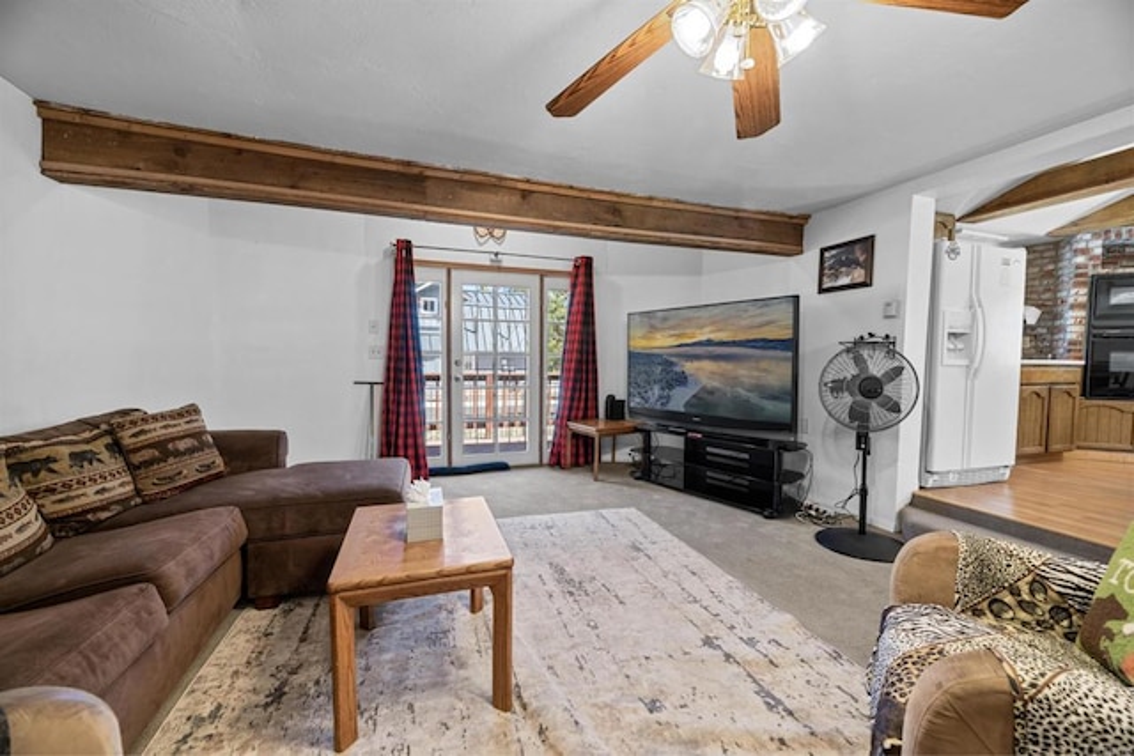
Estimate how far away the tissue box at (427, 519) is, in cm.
169.3
